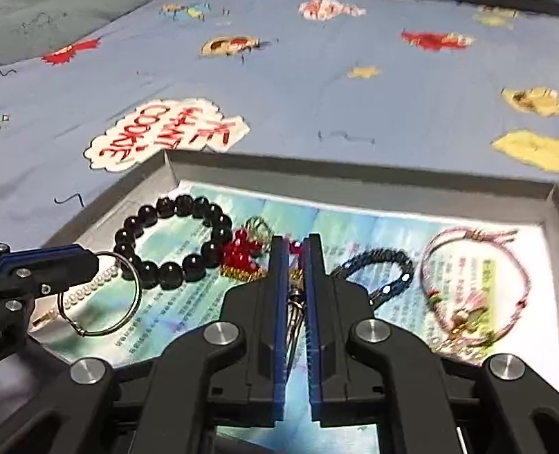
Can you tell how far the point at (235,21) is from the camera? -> 77.6 centimetres
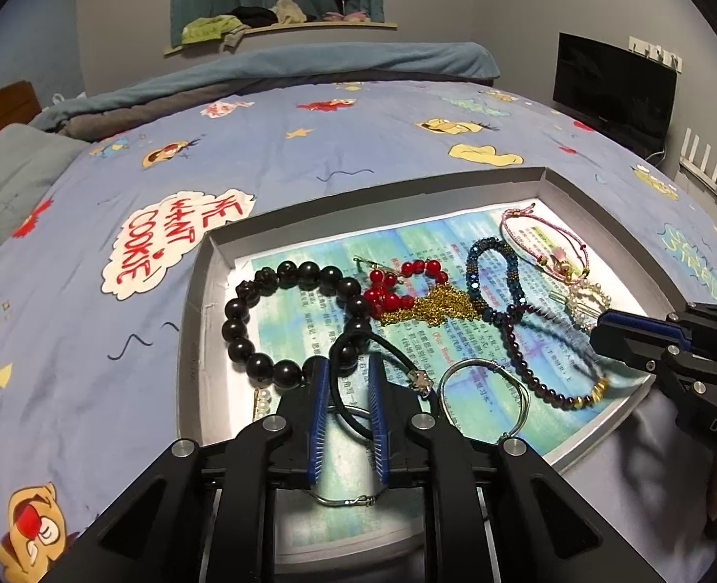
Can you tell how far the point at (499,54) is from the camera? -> 147.2 centimetres
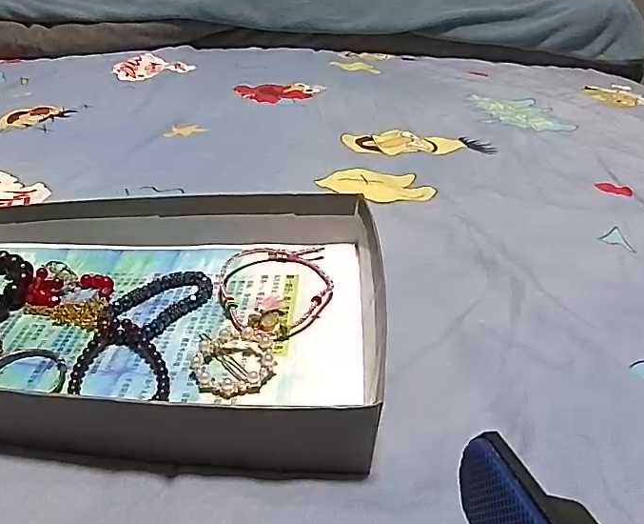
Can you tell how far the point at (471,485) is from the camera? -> 10.4 centimetres
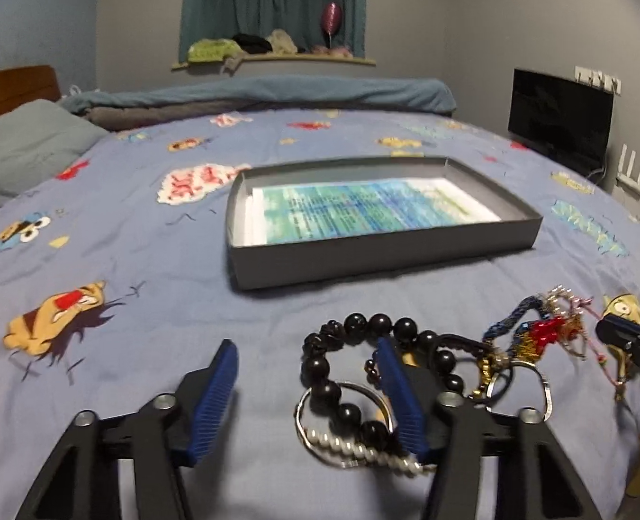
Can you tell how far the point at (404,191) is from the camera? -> 35.2 centimetres
